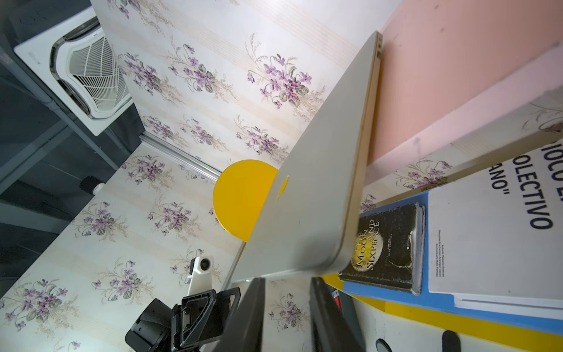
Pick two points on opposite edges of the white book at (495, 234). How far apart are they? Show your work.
Real span ≈ 15.2 cm
Edge pixels: (495, 165), (495, 295)
Span in the image = 295 - 165 = 130 px
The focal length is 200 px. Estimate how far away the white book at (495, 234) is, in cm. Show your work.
Depth = focal length * real span / span in the image = 200 * 15.2 / 130 = 23.4 cm
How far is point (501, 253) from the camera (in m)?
0.214
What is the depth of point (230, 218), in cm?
47.3
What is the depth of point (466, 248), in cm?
24.7
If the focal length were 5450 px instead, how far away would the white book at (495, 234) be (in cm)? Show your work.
Depth = focal length * real span / span in the image = 5450 * 15.2 / 130 = 637.2 cm
